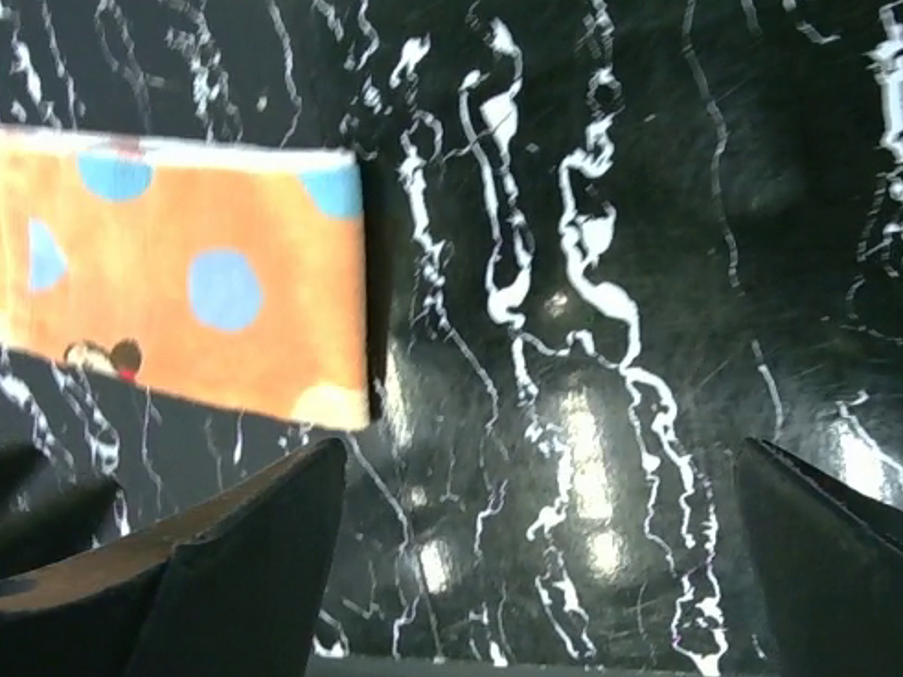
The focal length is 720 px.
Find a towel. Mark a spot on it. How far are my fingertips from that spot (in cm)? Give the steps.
Where the fingertips would meet: pixel (537, 459), depth ≈ 14.9 cm
Towel: pixel (184, 269), depth ≈ 34.8 cm
Ahead = object depth − fingertip depth = 34.8 − 14.9 = 19.9 cm
Right of the fingertips ≈ -17.4 cm
Down from the fingertips ≈ -6.6 cm
Distance = √(ahead² + right² + down²) = √(19.9² + (-17.4)² + (-6.6)²) = 27.2 cm
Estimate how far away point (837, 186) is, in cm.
25.5
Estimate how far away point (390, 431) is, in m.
0.35
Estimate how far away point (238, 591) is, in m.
0.10
